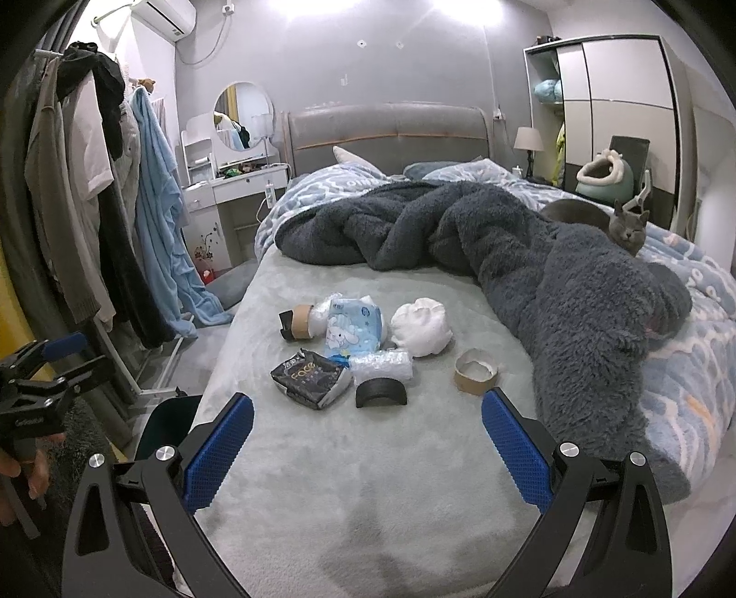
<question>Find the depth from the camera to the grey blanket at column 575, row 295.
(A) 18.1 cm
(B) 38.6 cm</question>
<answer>A</answer>
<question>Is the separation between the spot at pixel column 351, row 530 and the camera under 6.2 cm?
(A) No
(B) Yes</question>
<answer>A</answer>
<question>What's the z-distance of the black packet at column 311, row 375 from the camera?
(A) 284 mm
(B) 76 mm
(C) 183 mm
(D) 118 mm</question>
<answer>A</answer>
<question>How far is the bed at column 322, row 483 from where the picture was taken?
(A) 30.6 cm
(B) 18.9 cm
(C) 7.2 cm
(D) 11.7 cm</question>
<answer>B</answer>
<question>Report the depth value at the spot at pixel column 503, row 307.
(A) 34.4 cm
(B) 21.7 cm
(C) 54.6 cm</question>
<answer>A</answer>
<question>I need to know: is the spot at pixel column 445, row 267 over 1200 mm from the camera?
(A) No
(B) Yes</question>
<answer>A</answer>
